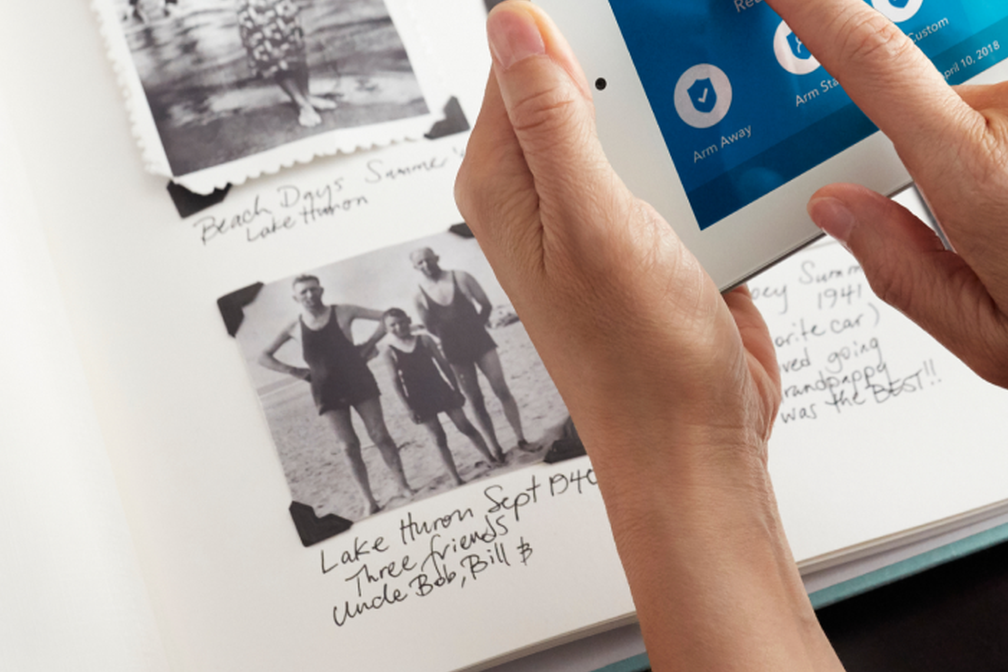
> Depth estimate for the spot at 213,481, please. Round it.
60 centimeters.
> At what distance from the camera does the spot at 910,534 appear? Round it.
60 centimeters.
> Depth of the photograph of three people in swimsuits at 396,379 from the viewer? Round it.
62 centimeters.
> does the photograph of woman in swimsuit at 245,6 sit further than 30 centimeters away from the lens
Yes.
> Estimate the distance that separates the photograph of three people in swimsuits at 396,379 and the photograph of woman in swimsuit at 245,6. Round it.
13 centimeters.
